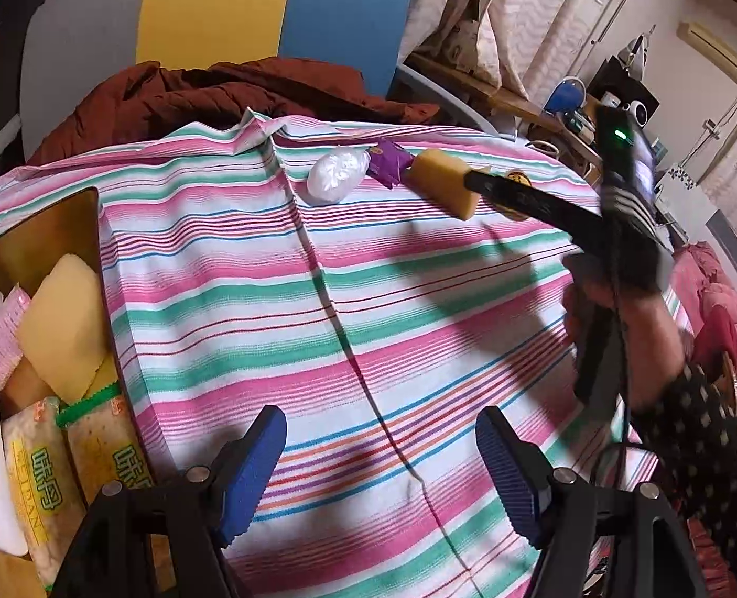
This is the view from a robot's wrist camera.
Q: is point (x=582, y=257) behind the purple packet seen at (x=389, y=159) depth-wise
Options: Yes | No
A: No
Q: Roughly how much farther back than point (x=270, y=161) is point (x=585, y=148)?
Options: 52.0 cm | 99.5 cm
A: 99.5 cm
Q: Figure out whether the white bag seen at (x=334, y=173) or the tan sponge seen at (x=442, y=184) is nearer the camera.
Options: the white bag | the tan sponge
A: the white bag
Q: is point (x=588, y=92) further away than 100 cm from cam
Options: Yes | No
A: Yes
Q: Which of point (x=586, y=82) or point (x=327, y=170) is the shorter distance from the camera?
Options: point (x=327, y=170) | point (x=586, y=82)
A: point (x=327, y=170)
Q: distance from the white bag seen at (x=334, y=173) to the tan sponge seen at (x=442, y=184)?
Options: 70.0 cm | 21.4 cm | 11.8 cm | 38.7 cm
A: 11.8 cm
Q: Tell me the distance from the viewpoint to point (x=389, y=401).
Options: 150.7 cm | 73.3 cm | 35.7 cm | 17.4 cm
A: 17.4 cm
